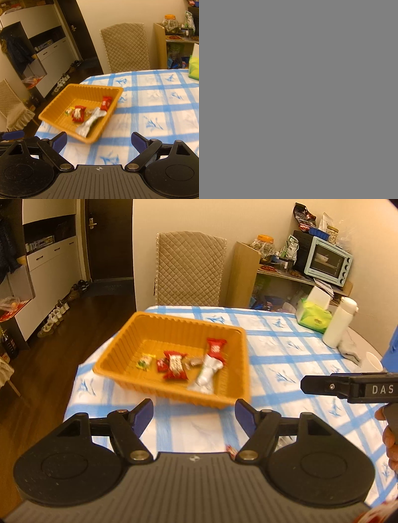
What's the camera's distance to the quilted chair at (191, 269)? From the lens, the quilted chair at (191, 269) is about 1068 mm away.
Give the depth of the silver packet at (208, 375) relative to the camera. Along the camera's viewing axis, the silver packet at (208, 375) is 361 mm out.
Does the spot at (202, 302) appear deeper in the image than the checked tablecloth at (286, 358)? Yes
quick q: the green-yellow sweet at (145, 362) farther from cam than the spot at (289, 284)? No
